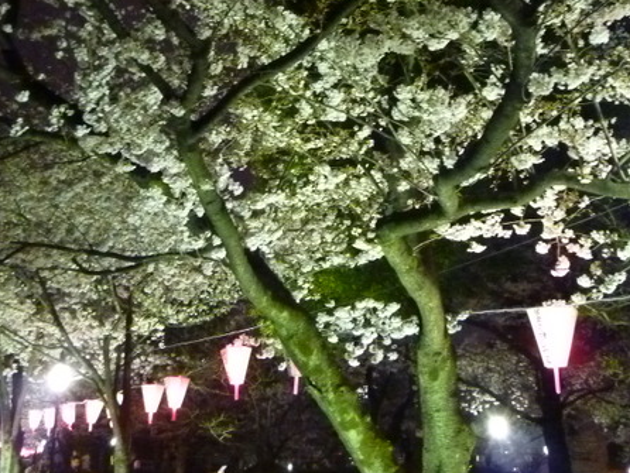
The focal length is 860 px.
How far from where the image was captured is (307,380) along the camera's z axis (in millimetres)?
7835

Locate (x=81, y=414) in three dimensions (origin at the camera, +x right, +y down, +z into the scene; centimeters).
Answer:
(-807, 610, 3022)

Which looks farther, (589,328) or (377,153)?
(589,328)

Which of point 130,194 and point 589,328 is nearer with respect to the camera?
point 130,194

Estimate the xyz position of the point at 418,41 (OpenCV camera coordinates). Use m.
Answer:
(1.05, -1.98, 8.62)

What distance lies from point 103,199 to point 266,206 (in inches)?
186

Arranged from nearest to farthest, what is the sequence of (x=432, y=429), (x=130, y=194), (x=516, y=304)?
1. (x=432, y=429)
2. (x=130, y=194)
3. (x=516, y=304)

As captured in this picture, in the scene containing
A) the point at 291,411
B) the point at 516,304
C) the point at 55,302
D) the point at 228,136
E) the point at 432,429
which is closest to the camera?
the point at 432,429

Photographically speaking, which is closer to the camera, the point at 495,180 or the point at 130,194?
the point at 495,180

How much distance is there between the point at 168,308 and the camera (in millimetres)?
16633

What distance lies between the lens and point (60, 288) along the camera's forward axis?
60.3ft

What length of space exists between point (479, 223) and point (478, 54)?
2292mm

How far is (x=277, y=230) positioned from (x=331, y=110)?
2714mm

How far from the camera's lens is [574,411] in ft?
109

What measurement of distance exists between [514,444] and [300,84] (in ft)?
125

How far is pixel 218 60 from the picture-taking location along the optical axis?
1068 cm

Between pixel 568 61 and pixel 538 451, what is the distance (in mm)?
37038

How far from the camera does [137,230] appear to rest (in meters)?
15.6

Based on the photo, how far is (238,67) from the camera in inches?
437

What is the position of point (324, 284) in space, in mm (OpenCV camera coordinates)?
(147, 764, 14018)

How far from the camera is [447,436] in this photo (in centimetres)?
808

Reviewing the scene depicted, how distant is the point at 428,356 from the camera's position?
8.29 m

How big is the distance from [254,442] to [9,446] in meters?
8.82
